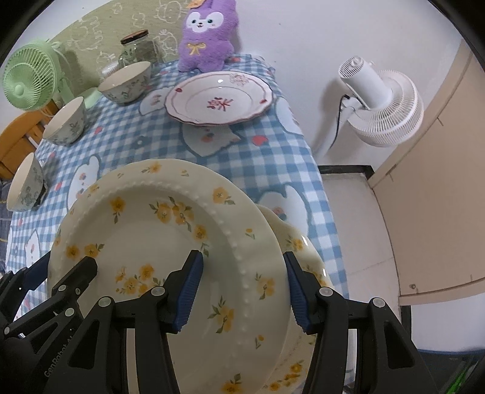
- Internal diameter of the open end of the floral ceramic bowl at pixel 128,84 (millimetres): 113mm
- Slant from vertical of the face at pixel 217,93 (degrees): 85°
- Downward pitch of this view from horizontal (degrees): 63°
